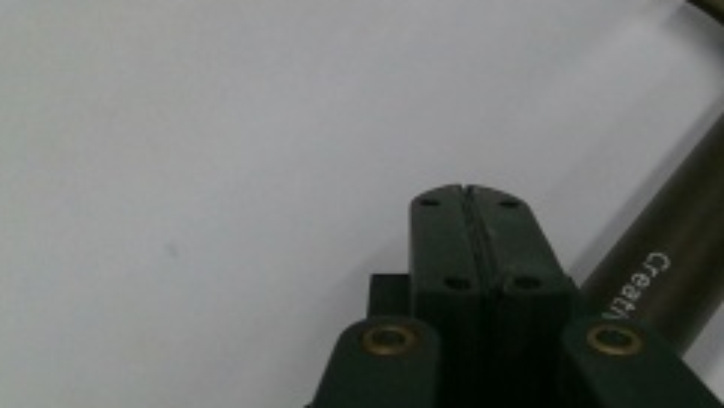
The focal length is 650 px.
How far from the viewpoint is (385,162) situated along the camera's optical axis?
0.437 ft

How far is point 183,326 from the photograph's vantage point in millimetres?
125

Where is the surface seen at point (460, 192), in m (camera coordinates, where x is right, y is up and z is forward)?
(0.017, 0.002, 0.108)

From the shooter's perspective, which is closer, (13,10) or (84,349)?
(84,349)

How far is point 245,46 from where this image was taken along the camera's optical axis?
15.5 centimetres

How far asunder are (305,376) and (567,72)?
0.267 feet

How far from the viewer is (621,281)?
9.0 cm

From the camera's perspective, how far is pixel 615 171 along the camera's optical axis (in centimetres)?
12.2

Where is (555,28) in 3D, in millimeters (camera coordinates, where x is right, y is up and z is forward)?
(43, 38, 140)

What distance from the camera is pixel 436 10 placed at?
0.489 feet

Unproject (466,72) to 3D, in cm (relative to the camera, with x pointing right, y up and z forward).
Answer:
(2.3, 2.8, 13.9)

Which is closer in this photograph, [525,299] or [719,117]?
[525,299]

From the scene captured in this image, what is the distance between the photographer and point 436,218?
9.7 cm

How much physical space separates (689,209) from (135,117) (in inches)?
4.63

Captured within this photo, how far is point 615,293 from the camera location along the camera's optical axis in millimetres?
90

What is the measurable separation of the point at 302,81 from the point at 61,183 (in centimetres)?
5.7

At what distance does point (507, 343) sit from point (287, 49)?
0.098 meters

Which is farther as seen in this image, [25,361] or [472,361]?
[25,361]

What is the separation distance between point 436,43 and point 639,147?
1.96 inches

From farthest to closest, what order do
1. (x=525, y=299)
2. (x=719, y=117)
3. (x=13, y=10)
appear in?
(x=13, y=10) → (x=719, y=117) → (x=525, y=299)

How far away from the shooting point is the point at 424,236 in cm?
9.2

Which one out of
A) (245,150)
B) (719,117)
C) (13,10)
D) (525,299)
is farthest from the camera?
(13,10)
